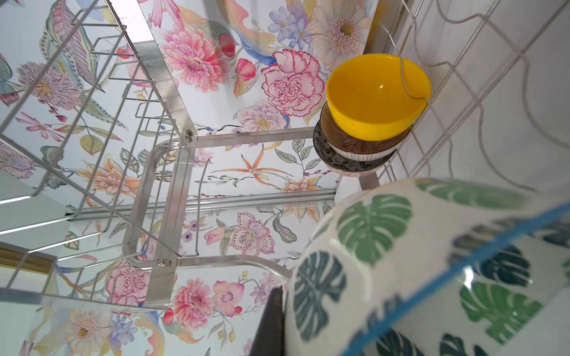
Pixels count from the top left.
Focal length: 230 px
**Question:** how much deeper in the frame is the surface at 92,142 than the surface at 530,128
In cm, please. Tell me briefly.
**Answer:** Close to 38.1 cm.

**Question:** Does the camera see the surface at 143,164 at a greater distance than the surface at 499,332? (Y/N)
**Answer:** Y

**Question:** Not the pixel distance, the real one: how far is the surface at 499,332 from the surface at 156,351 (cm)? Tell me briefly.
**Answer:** The distance is about 80.5 cm.

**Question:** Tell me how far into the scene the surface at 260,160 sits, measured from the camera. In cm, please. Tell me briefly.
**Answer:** Looks like 66.6 cm.

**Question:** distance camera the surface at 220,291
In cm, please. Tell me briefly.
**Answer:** Roughly 71.7 cm.

